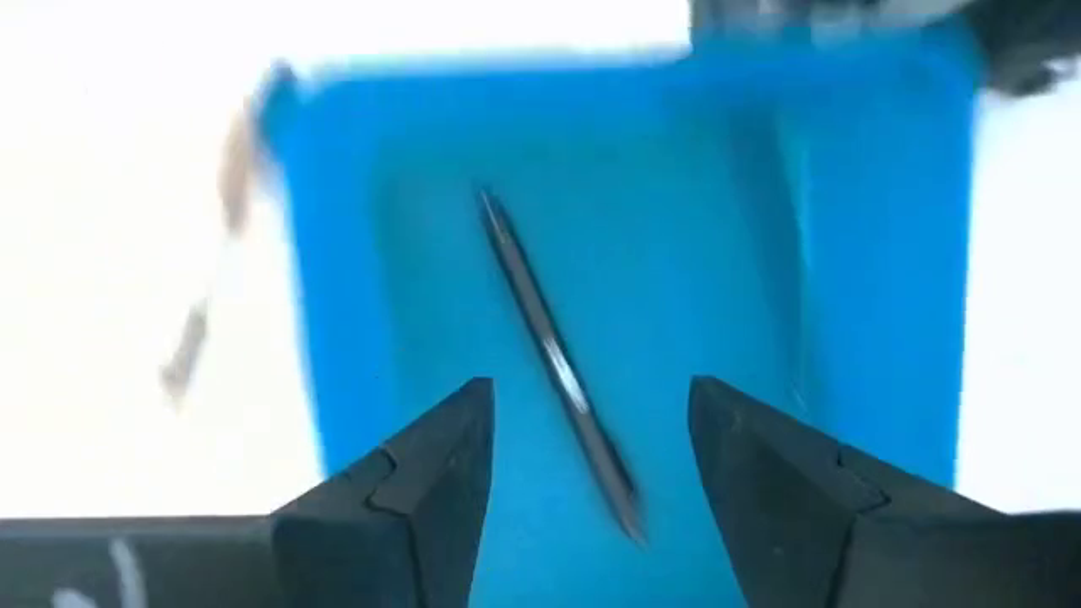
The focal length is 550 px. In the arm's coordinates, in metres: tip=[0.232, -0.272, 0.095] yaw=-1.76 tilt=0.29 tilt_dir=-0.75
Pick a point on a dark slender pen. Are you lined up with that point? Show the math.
Dark slender pen: pixel (558, 365)
Spot straight below the gripper: (532, 334)
Gap right in the picture ≈ 0.010 m
Gap up in the picture ≈ -0.012 m
Picture right, in the arm's axes = (cos(yaw), sin(yaw)) = (cos(-1.76), sin(-1.76)) = (-0.188, -0.982)
Picture up, in the arm's axes = (-sin(yaw), cos(yaw)) = (0.982, -0.188)
Move = gap right × picture right + gap up × picture up = 0.010 × (-0.188, -0.982) + (-0.012) × (0.982, -0.188) = (-0.014, -0.008) m
New position = tip + move = (0.232, -0.272) + (-0.014, -0.008) = (0.218, -0.280) m
Distance to move = √((-0.014)² + (-0.008)²) = 0.016 m
Lined up (within 0.02 m)? 0.016 < 0.02, so yes
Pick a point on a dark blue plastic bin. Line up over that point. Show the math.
Dark blue plastic bin: pixel (678, 237)
Spot straight below the gripper: (532, 334)
Gap right in the picture ≈ 0.057 m
Gap up in the picture ≈ 0.036 m
Picture right, in the arm's axes = (cos(yaw), sin(yaw)) = (cos(-1.76), sin(-1.76)) = (-0.188, -0.982)
Picture up, in the arm's axes = (-sin(yaw), cos(yaw)) = (0.982, -0.188)
Move = gap right × picture right + gap up × picture up = 0.057 × (-0.188, -0.982) + 0.036 × (0.982, -0.188) = (0.025, -0.063) m
New position = tip + move = (0.232, -0.272) + (0.025, -0.063) = (0.257, -0.335) m
Distance to move = √(0.025² + (-0.063)²) = 0.068 m
Already lined up (within 0.02 m)? 0.068 ≥ 0.02, so no
